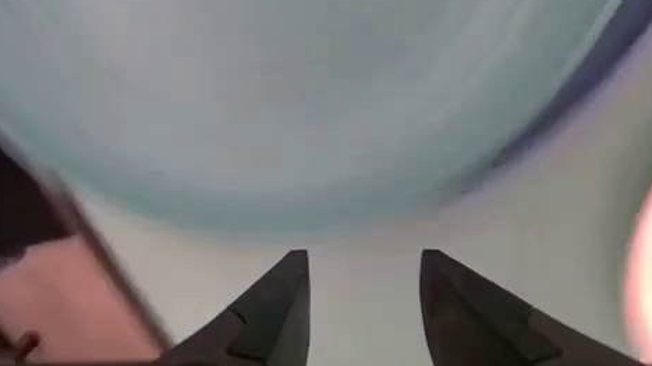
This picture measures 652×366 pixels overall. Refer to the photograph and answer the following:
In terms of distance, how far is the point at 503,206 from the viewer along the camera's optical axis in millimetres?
195

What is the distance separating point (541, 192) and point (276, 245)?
128 mm

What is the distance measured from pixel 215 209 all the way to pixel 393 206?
0.093 metres

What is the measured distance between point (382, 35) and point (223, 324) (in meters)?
0.143

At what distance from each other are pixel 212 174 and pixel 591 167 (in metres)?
0.169

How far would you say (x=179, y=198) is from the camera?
0.239 meters

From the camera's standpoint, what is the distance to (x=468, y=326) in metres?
0.078

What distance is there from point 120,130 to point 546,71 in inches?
7.75

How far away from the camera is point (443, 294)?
0.289 feet

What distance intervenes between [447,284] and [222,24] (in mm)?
154

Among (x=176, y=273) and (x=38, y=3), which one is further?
(x=176, y=273)

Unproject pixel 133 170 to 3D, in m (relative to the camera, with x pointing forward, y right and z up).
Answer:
(0.239, -0.102, 0.006)

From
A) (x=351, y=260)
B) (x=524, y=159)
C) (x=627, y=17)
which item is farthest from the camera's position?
(x=351, y=260)

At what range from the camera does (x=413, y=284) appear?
0.223 metres

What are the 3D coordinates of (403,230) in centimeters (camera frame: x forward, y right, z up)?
(21.3, 3.6, -2.2)

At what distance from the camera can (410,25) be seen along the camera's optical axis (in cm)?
17.6

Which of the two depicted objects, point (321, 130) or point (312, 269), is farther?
point (312, 269)

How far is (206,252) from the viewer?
25.0 centimetres

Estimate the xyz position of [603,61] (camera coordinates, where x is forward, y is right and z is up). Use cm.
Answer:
(16.4, 10.0, 4.4)

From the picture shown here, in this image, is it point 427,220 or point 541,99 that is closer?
point 541,99

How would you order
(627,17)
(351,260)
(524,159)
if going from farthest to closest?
(351,260)
(524,159)
(627,17)

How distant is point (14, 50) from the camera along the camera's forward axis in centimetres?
22.7

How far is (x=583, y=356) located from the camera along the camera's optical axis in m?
0.059
